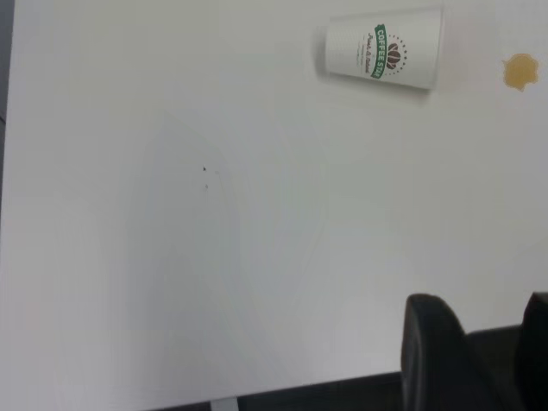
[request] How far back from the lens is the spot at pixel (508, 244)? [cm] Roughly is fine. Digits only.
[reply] 52
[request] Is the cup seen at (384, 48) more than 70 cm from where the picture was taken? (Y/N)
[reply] N
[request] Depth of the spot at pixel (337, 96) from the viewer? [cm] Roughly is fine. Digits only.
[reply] 59
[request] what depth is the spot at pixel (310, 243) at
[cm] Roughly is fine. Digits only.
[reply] 53
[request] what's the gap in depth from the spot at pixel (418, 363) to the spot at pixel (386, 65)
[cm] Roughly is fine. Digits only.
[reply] 46
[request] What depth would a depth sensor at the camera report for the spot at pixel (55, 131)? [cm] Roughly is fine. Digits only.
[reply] 58
